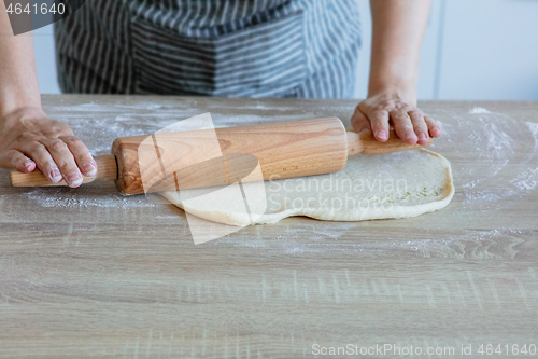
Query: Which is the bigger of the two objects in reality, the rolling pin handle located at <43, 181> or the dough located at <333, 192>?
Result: The dough.
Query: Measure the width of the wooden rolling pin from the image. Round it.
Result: 2 inches.
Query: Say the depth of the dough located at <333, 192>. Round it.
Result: 30 inches.
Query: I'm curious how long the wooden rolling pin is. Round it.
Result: 17 inches.
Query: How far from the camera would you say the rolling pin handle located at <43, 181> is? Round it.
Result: 29 inches.
